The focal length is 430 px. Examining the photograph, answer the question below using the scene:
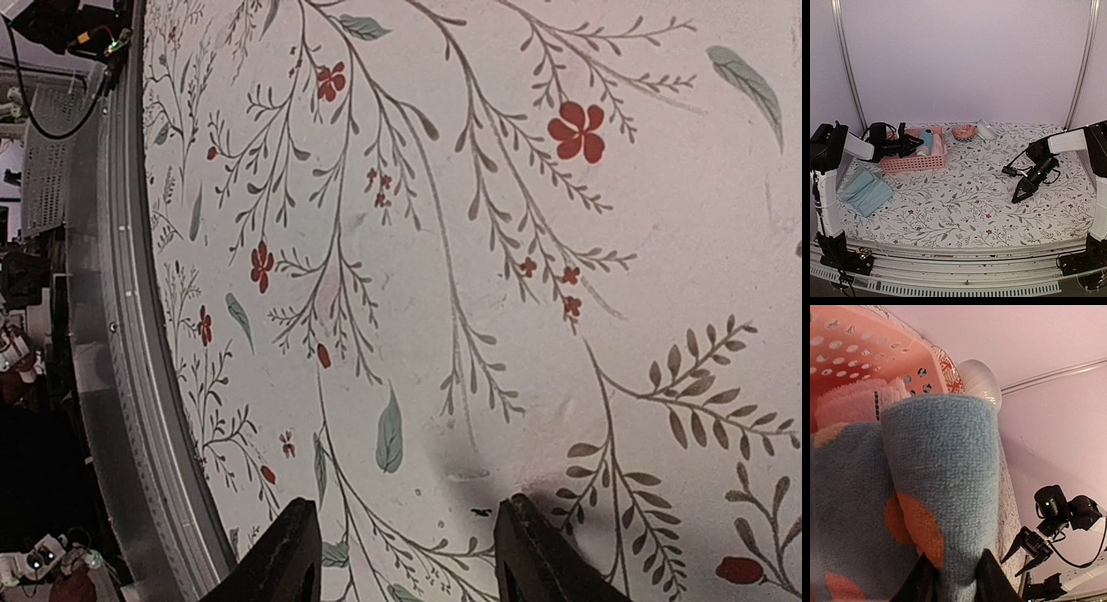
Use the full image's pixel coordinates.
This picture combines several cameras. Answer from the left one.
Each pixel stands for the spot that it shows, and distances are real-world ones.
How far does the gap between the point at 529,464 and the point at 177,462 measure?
0.809 ft

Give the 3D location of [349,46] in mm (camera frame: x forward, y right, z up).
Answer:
(125, -18, 84)

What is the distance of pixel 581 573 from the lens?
5.8 cm

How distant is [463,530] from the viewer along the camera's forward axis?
10.4cm

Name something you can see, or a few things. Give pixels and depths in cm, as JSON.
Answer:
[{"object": "floral cloth", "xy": [414, 251], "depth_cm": 11.1}, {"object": "metal rail", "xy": [126, 377], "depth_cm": 30.4}]

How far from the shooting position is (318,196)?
0.14 metres

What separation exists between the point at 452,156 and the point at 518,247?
0.03 meters

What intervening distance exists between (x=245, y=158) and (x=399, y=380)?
117 millimetres

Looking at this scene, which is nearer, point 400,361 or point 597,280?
point 597,280

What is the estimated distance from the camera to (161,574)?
33.4 centimetres

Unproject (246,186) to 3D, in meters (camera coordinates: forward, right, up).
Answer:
(0.166, -0.066, 0.047)

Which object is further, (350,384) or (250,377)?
(250,377)

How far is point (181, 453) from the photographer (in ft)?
0.81

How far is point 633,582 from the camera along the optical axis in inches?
2.89

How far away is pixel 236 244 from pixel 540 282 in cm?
13.2

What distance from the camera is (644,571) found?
7.2 cm

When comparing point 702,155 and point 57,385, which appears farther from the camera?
point 57,385

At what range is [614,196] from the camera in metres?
0.08
